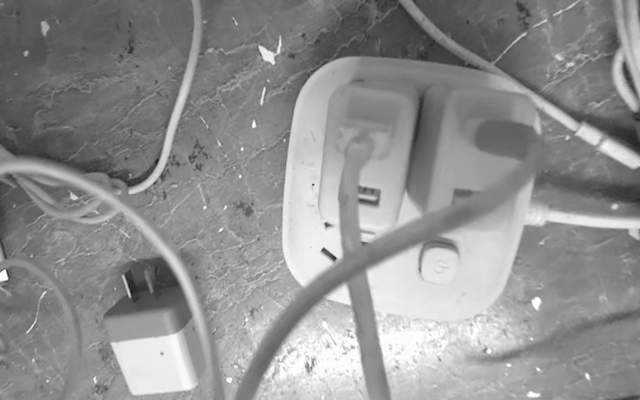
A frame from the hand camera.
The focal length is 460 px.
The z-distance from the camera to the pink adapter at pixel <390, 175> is thirteen centimetres.
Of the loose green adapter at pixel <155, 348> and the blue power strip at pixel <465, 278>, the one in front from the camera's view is the blue power strip.
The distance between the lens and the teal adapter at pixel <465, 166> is thirteen centimetres.
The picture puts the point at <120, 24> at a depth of twenty-two centimetres.
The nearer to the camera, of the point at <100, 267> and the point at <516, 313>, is the point at <516, 313>.
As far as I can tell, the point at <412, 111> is fourteen centimetres from the camera.
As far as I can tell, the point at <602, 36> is eighteen centimetres from the camera.
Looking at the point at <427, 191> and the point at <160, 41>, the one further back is the point at <160, 41>.
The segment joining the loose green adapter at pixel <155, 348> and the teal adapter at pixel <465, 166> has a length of seventeen centimetres.
